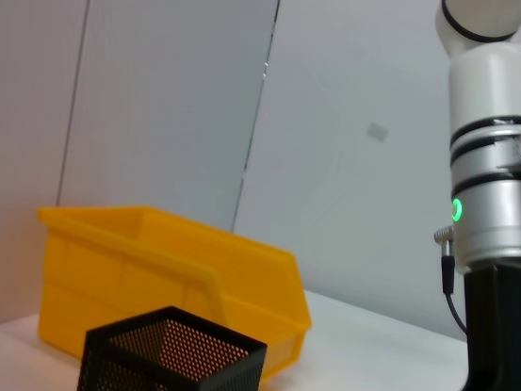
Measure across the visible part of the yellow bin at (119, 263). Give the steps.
True span ~ 23.5 cm
Edges: (45, 273), (307, 308)
Span in pixels = sqrt((307 - 45)**2 + (308 - 273)**2) = 264 px
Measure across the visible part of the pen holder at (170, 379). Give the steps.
True span ~ 9.7 cm
Edges: (79, 379), (259, 379)
Span in pixels = 259 - 79 = 180 px
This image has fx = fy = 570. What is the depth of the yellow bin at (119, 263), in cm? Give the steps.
Distance = focal length * true span / span in pixels = 570 * 23.5 / 264 = 50.7 cm
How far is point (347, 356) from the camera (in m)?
0.659
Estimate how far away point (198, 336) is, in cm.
35.3
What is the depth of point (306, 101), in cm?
90.5
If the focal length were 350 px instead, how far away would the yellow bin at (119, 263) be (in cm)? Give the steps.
Distance = focal length * true span / span in pixels = 350 * 23.5 / 264 = 31.2 cm
